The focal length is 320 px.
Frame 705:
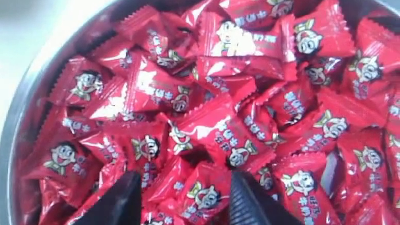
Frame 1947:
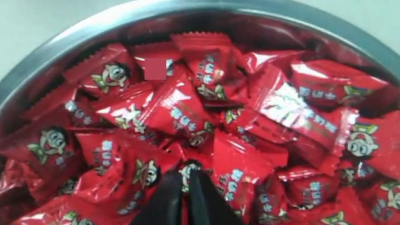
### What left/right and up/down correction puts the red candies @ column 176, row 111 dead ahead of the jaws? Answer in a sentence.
To center the red candies @ column 176, row 111 on the tool axis, the gripper moves 4 mm to the left and 19 mm up.

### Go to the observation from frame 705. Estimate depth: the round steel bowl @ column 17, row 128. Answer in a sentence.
The round steel bowl @ column 17, row 128 lies at roughly 159 mm from the camera.

